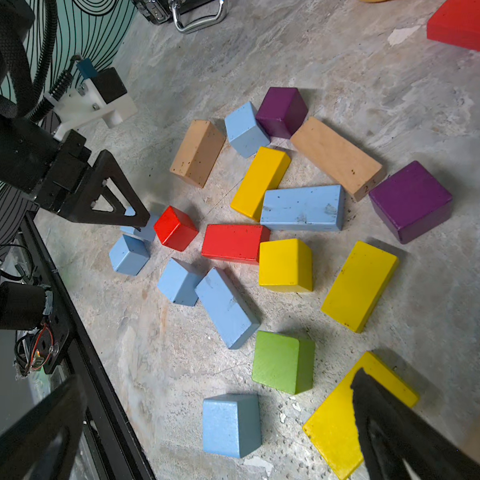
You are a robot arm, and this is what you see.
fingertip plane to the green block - 2 in.
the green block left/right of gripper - Right.
